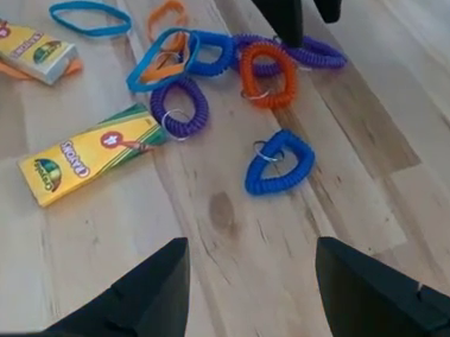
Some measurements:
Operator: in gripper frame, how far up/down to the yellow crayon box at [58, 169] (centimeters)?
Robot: 2.5 cm down
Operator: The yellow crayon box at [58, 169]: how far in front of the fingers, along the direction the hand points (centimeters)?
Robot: 14.7 cm
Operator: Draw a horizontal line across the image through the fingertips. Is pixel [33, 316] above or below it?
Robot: below
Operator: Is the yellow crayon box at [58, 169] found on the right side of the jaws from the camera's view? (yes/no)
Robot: no
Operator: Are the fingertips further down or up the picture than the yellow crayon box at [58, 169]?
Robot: down
